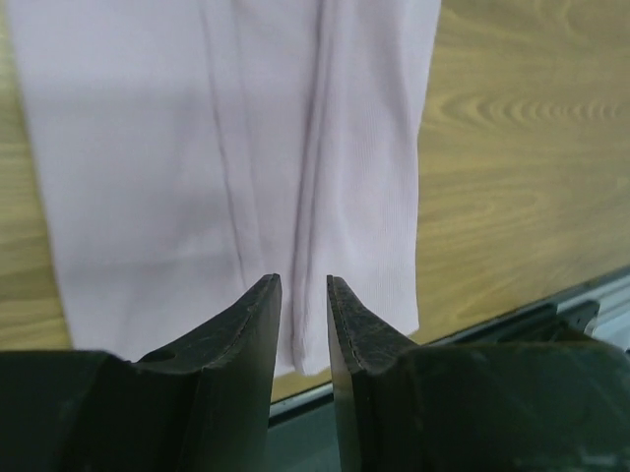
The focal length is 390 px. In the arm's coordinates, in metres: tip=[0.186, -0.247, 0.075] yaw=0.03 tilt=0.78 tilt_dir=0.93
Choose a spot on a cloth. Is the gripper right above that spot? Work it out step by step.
Cloth: pixel (223, 143)
Where the gripper would land: (240, 241)
Gap right in the image ≈ -0.006 m
Gap up in the image ≈ 0.050 m
Image right, in the arm's axes = (cos(yaw), sin(yaw)) = (cos(0.03), sin(0.03)) = (1.000, 0.030)
Image up, in the arm's axes = (-sin(yaw), cos(yaw)) = (-0.030, 1.000)
Move = gap right × image right + gap up × image up = -0.006 × (1.000, 0.030) + 0.050 × (-0.030, 1.000) = (-0.007, 0.050) m
Target = tip + move = (0.186, -0.247) + (-0.007, 0.050) = (0.179, -0.197) m
Distance to move = √((-0.007)² + 0.050²) = 0.050 m
Lined up (within 0.02 m)? 0.050 ≥ 0.02, so no
